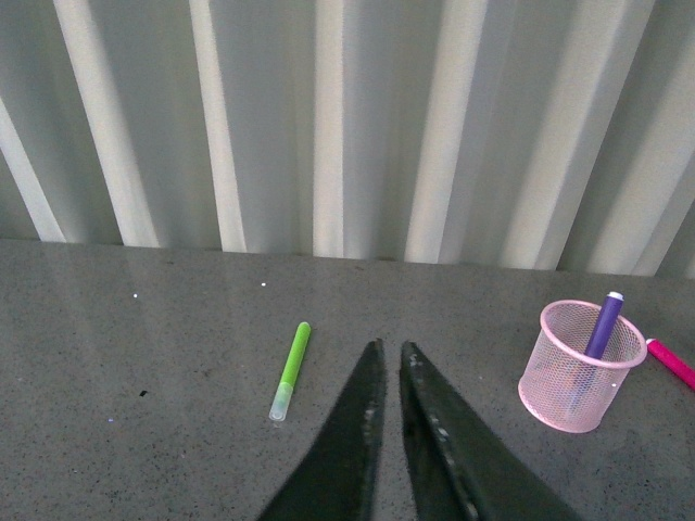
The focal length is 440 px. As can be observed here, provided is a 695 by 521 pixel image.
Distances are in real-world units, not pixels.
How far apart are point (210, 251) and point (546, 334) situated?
1.640 feet

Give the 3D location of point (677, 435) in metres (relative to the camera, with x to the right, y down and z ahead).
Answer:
(0.321, 0.164, 0.418)

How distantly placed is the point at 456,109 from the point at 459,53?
0.206 feet

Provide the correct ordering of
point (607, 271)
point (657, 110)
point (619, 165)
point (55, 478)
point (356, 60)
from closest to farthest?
point (55, 478)
point (356, 60)
point (657, 110)
point (619, 165)
point (607, 271)

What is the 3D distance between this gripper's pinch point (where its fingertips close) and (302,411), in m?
0.35

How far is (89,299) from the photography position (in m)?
0.57

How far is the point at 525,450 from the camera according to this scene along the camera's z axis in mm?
396

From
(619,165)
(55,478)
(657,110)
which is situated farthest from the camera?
(619,165)

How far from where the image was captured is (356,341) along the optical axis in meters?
0.51

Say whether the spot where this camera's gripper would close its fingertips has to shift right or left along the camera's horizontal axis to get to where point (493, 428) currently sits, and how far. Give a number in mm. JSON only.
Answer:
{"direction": "right", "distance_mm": 133}

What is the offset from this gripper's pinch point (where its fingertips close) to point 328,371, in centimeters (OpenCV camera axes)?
(-2.9, 9.2, 36.9)

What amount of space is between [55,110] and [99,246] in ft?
0.68

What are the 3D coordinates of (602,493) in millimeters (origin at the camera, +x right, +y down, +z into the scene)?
(217, 192, 365)

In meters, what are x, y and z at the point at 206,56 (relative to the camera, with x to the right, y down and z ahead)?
(-0.165, -0.247, 0.506)

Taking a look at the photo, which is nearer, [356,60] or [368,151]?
[356,60]

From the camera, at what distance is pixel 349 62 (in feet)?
1.66

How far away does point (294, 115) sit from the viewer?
1.989ft

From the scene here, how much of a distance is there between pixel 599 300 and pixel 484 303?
174 millimetres

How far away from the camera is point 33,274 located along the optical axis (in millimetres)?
618

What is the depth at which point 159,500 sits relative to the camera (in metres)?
0.34

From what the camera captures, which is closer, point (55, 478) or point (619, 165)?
point (55, 478)

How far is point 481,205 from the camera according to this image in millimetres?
663

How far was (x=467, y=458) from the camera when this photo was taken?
0.06 metres

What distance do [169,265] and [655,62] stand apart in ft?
2.31

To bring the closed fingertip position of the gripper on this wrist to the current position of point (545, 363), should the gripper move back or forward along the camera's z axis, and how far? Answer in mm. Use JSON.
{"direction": "forward", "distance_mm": 298}

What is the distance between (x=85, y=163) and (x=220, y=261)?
256mm

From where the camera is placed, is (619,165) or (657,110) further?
(619,165)
